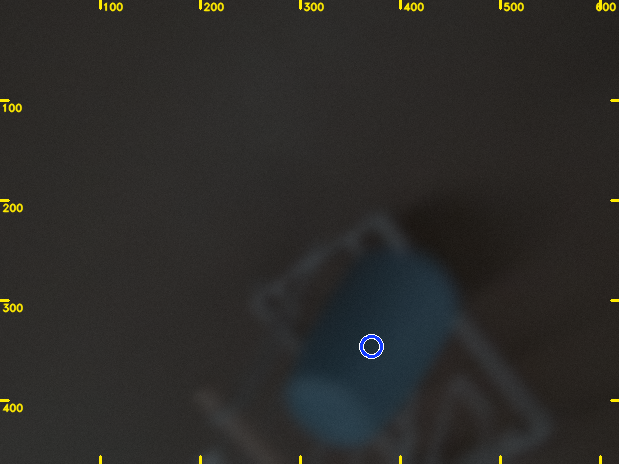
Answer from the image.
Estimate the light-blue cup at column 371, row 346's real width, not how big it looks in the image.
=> 6.9 cm
